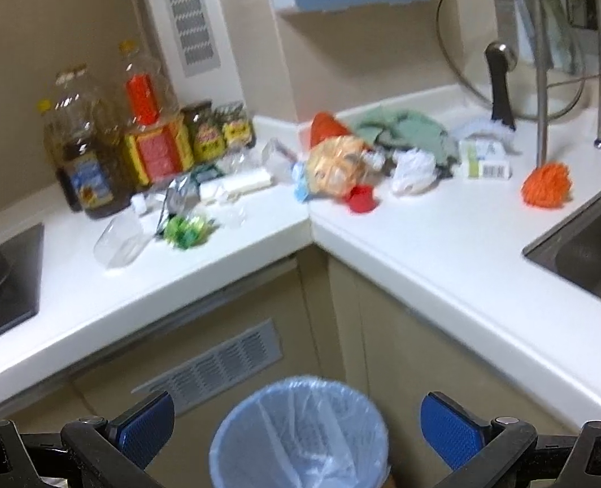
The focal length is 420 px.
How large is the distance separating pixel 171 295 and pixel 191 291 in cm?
2.5

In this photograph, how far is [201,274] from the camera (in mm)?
494

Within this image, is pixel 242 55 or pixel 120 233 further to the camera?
pixel 242 55

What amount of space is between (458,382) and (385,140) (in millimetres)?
354

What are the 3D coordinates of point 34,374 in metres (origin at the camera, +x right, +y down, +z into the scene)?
(-0.316, 0.145, 0.411)

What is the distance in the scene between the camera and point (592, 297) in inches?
12.62

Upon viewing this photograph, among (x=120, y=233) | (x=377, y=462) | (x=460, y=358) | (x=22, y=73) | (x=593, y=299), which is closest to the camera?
(x=593, y=299)

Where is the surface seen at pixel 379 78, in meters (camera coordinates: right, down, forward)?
(0.156, -0.335, 0.793)

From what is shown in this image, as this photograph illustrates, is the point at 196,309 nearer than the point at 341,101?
Yes

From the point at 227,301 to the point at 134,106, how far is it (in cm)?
40.6

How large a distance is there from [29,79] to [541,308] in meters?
1.016

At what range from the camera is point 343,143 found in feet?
1.795

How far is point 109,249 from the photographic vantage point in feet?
1.941

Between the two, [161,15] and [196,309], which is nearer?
[196,309]

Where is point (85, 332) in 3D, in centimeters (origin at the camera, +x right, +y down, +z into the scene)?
(-24.9, 9.7, 43.6)

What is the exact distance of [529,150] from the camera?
25.42 inches

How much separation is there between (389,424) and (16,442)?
66.9 cm

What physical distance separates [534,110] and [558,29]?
0.638 ft

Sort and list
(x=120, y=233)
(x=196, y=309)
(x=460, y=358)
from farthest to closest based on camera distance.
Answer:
1. (x=120, y=233)
2. (x=196, y=309)
3. (x=460, y=358)

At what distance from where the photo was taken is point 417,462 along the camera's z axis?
23.43 inches

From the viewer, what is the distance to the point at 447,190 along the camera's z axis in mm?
553

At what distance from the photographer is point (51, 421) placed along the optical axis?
1.507ft

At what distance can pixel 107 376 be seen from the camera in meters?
0.490
